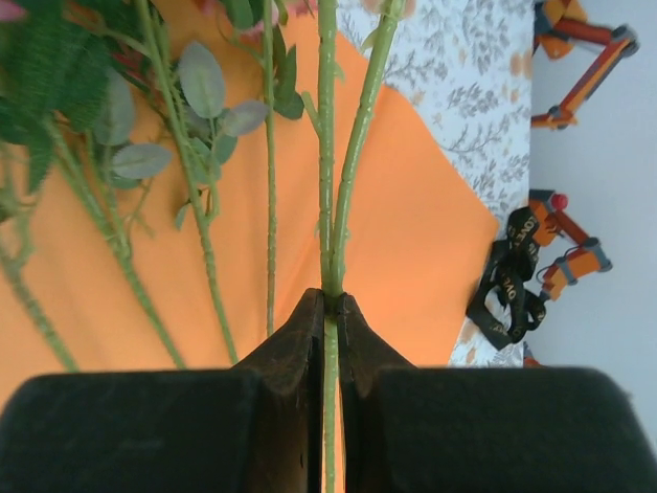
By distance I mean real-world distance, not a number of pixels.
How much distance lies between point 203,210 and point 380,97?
0.643 feet

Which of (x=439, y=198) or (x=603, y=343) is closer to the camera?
(x=439, y=198)

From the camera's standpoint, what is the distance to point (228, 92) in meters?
0.27

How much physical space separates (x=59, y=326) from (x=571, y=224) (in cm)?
66.1

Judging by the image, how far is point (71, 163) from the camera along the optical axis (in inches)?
8.40

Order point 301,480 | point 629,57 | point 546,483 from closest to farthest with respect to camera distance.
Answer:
point 546,483 < point 301,480 < point 629,57

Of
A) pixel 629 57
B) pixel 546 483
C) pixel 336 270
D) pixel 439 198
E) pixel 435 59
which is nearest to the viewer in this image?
pixel 546 483

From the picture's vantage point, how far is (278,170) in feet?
1.01

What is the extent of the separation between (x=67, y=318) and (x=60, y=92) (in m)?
0.13

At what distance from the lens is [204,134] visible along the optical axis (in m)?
0.24

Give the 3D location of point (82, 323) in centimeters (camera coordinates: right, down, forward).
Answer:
(-14.4, 4.5, 23.7)

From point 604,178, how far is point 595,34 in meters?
0.19

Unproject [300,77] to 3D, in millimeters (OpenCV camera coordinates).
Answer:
(-21, -126, 305)

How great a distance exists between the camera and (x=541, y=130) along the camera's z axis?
0.62 metres

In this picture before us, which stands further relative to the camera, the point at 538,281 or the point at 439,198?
the point at 538,281

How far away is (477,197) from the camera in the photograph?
1.636 ft

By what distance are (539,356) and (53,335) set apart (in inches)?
28.82

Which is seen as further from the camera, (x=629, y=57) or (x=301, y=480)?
(x=629, y=57)

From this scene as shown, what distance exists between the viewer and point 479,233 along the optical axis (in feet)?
1.69

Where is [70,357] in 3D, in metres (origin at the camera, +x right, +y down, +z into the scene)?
(-0.149, 0.064, 0.234)

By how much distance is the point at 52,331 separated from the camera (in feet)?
0.74

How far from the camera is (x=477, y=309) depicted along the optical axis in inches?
20.54

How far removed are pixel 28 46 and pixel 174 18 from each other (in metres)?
0.11
